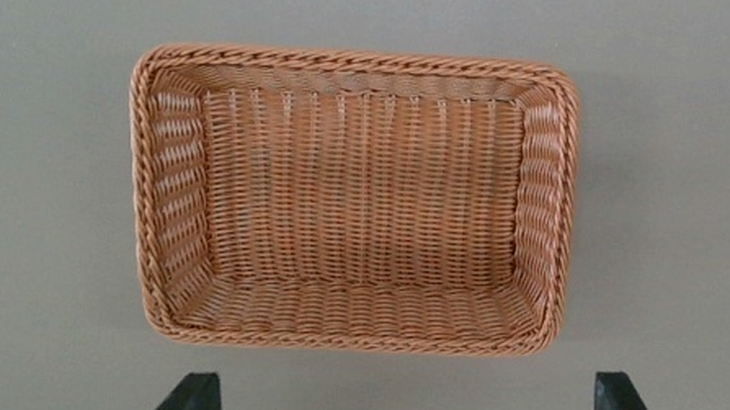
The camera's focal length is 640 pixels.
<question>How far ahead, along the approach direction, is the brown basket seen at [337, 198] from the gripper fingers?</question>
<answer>About 38.2 centimeters</answer>
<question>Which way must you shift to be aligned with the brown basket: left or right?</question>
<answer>Left</answer>
